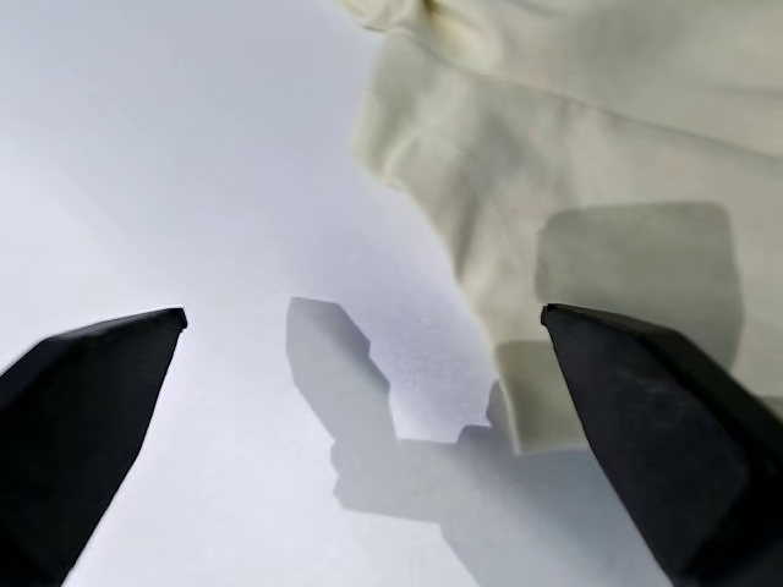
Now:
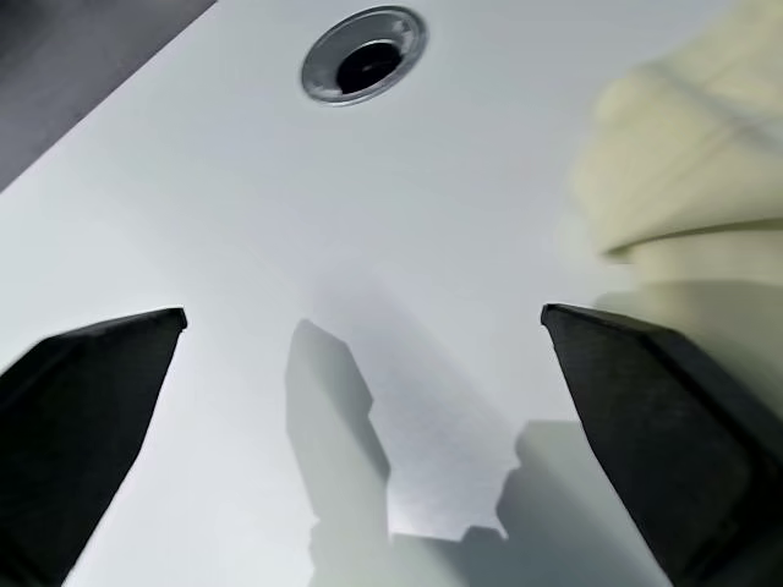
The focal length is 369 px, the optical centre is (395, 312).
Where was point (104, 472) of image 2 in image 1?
on the gripper
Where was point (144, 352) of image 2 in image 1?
on the gripper
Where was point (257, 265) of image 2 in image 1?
out of view
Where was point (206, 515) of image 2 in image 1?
[75, 100]
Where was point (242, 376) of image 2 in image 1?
[87, 25]
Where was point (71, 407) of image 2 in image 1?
on the gripper
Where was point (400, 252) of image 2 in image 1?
out of view
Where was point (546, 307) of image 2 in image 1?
on the gripper
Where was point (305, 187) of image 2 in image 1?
out of view
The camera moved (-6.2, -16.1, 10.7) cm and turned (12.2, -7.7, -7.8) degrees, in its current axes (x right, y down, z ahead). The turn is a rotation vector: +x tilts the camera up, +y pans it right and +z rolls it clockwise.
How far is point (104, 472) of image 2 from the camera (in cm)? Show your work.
In image 1: it moves with the camera, so can't triangulate
Depth ≈ 7.2 cm
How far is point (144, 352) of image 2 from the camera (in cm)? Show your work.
In image 1: it moves with the camera, so can't triangulate
Depth ≈ 8.5 cm
